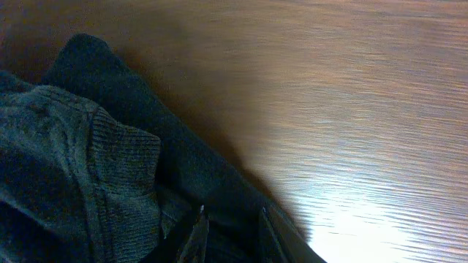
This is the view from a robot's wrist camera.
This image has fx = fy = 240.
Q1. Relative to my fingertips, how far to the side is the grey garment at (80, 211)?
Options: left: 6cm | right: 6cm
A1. left: 6cm

